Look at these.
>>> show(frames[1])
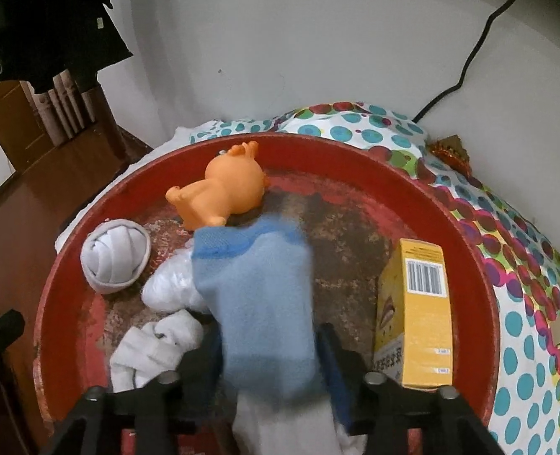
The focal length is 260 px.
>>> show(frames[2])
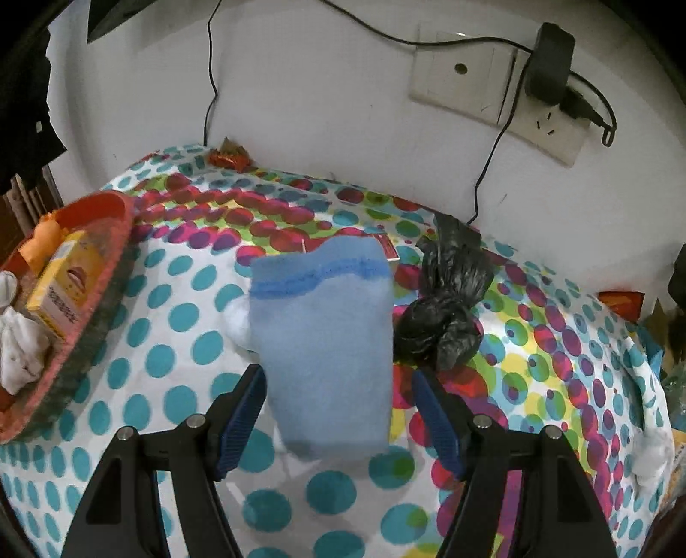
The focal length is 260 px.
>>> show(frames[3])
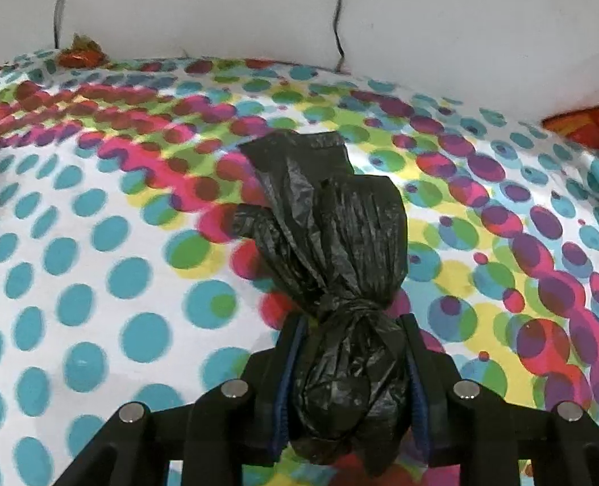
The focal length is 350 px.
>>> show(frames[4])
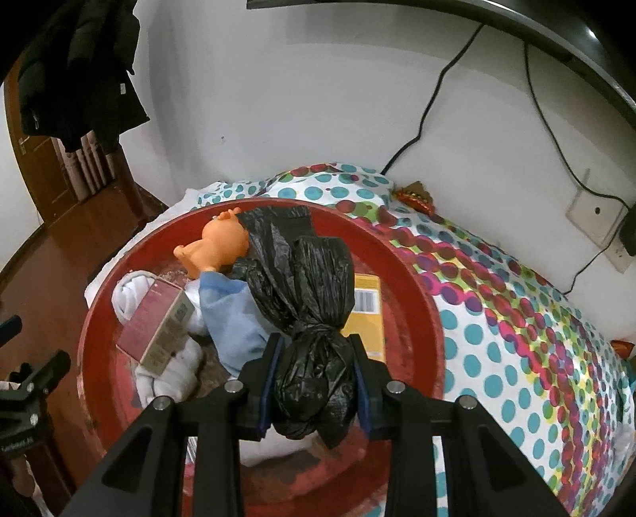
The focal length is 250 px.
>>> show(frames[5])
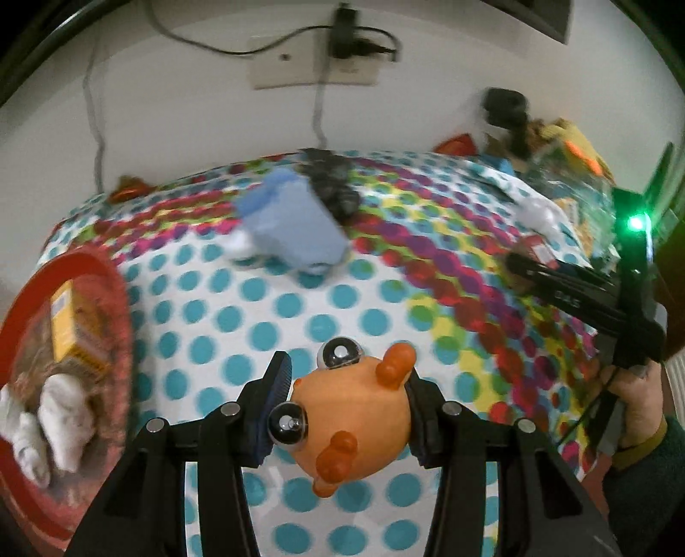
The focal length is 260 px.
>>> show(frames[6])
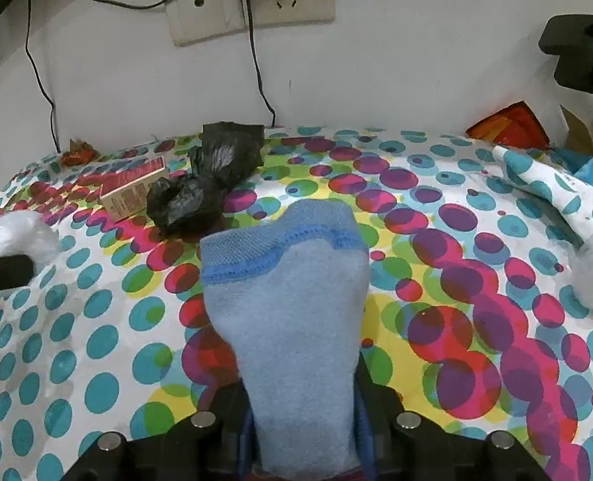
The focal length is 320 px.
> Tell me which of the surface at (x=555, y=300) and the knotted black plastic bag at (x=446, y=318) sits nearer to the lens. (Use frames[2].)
the knotted black plastic bag at (x=446, y=318)
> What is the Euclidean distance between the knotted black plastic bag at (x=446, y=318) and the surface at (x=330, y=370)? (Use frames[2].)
7.5cm
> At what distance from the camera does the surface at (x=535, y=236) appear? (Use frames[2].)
22.1cm
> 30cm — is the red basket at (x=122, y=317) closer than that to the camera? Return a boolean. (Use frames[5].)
true
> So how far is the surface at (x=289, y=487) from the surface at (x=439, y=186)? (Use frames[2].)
27.3cm
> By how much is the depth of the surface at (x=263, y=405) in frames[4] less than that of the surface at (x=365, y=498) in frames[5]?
6.1cm
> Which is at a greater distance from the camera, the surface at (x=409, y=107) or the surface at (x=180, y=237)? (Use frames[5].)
the surface at (x=409, y=107)
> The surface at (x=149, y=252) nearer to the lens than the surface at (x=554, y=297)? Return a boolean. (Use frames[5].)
false
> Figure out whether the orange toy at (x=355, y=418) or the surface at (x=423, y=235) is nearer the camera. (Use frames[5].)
the orange toy at (x=355, y=418)
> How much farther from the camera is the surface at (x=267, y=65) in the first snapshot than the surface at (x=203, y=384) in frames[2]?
29.8cm
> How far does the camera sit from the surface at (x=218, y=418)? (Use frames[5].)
6.6cm
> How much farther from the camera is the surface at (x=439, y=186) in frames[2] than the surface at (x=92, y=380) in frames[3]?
11.2cm
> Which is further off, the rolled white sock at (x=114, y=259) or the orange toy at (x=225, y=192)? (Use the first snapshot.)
the orange toy
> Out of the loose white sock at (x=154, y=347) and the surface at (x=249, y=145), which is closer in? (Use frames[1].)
the loose white sock at (x=154, y=347)
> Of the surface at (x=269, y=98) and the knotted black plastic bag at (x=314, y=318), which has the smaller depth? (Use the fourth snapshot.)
the knotted black plastic bag at (x=314, y=318)
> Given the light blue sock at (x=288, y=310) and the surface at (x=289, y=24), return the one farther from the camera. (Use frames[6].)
the surface at (x=289, y=24)
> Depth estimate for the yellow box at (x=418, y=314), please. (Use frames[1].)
10.9cm
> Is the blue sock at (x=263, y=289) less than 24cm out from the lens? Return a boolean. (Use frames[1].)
true
